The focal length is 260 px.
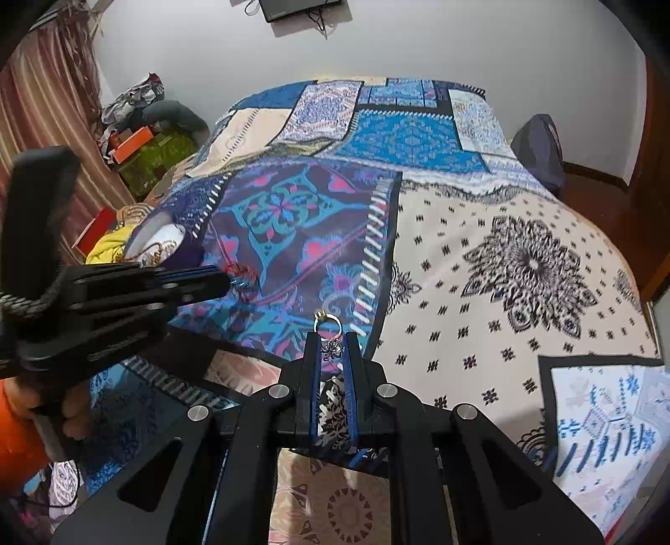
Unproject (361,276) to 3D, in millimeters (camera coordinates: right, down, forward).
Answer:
(26, -1, 194)

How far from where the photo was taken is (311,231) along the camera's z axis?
0.702ft

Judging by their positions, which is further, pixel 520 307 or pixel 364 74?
pixel 364 74

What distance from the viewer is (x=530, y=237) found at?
13.5 cm

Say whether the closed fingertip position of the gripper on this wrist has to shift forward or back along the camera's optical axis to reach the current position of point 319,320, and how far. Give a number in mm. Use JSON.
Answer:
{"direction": "forward", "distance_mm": 56}

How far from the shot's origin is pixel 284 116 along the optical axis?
0.569 m

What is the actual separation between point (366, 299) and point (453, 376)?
94 millimetres

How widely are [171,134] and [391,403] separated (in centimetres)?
188.6

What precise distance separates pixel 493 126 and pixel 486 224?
0.463m

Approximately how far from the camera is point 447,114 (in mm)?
451

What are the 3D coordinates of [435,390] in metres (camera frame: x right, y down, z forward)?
(0.048, 0.050, 0.100)

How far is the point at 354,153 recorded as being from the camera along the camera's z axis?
1.237ft

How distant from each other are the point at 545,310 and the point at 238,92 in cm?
172.9

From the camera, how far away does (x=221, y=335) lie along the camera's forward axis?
0.187m

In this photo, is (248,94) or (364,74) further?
(248,94)

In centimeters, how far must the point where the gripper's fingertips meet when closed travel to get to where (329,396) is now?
3.7

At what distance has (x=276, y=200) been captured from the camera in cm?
24.6

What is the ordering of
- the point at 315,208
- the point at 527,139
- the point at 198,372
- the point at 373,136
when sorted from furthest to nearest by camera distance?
1. the point at 527,139
2. the point at 373,136
3. the point at 315,208
4. the point at 198,372

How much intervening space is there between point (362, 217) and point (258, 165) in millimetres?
179

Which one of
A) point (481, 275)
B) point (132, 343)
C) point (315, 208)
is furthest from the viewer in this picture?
point (315, 208)

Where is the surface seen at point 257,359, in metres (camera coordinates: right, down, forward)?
(-0.049, 0.057, 0.170)

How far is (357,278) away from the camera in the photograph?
7.64 inches

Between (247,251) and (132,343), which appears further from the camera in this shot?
(247,251)

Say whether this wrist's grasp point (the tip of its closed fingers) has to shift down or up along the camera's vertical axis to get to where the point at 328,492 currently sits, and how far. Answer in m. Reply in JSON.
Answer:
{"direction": "down", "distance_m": 0.068}

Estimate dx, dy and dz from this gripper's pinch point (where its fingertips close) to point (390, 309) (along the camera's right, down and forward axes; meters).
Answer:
(0.042, -0.015, 0.043)

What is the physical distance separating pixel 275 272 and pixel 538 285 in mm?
195

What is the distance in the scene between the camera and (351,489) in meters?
0.087
